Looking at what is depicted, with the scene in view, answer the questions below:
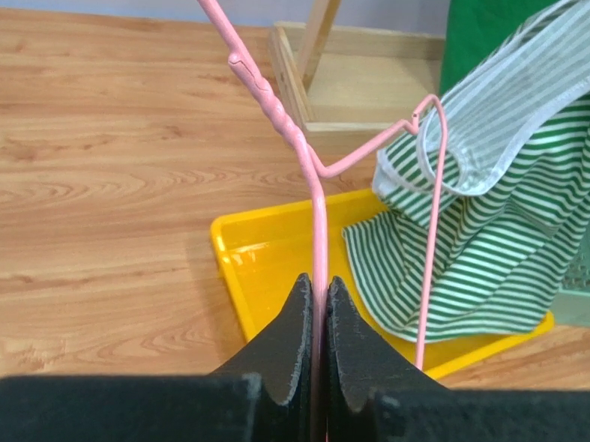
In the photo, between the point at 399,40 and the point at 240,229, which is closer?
the point at 240,229

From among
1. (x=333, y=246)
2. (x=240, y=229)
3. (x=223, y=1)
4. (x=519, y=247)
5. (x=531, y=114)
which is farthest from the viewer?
(x=223, y=1)

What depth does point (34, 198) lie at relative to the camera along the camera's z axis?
0.581 meters

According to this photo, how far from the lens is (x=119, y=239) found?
578 mm

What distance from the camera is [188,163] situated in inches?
25.98

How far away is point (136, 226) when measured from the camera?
59.2 cm

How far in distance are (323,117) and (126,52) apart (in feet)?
1.022

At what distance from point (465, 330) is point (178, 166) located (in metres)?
0.411

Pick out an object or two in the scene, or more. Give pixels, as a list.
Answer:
- wire (319, 231)

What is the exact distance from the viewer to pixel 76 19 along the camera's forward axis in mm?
755

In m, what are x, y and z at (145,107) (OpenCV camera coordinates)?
(-0.209, -0.159, 0.695)

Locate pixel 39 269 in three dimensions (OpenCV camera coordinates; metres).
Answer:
(-0.274, 0.052, 0.538)

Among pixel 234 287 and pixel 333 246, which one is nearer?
pixel 234 287

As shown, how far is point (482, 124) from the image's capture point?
1.141 feet

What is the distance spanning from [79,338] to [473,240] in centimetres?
40.1

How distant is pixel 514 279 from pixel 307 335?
418 millimetres

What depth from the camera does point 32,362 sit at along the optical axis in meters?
0.487

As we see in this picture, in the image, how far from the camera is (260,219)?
57.0 centimetres
